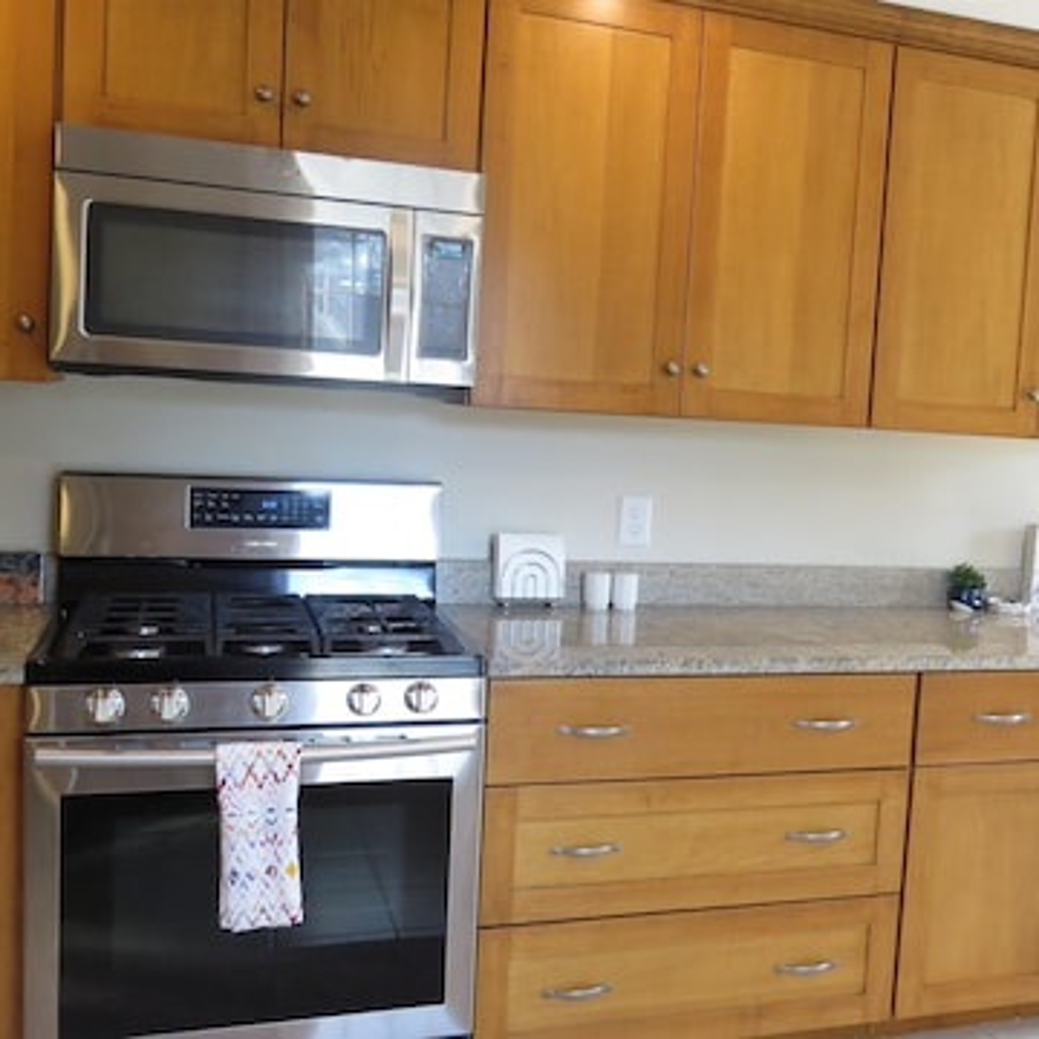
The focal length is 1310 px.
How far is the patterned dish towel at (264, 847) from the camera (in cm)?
216.8
